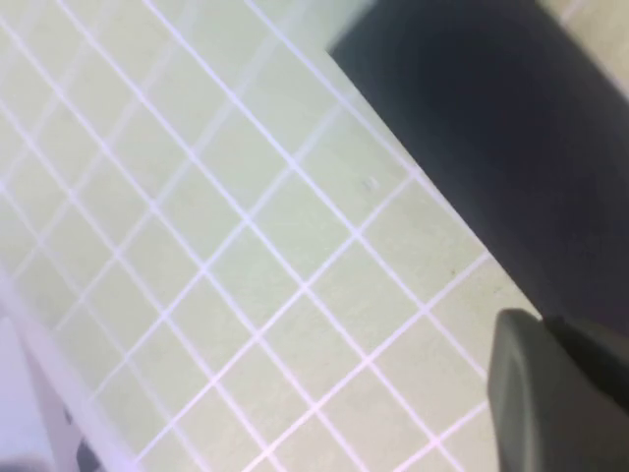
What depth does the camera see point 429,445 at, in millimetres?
275
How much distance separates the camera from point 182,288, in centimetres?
35.5
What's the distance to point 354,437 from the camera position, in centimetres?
30.2
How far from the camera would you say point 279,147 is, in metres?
0.310
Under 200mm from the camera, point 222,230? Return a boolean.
False
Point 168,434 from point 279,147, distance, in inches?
7.3
